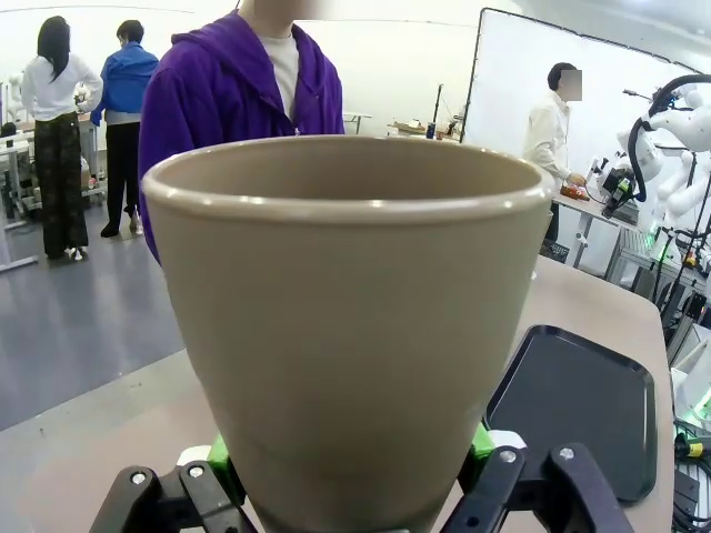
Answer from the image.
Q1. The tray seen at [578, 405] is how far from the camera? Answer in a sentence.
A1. I'd say 1.6 feet.

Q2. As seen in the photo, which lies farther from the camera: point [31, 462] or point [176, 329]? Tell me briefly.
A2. Looks like point [176, 329].

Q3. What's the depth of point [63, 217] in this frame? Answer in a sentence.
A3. I'd say 7.2 feet.

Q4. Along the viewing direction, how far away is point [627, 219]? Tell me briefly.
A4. About 6.3 feet from the camera.

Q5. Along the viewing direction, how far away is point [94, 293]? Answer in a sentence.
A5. Its depth is about 6.8 feet.

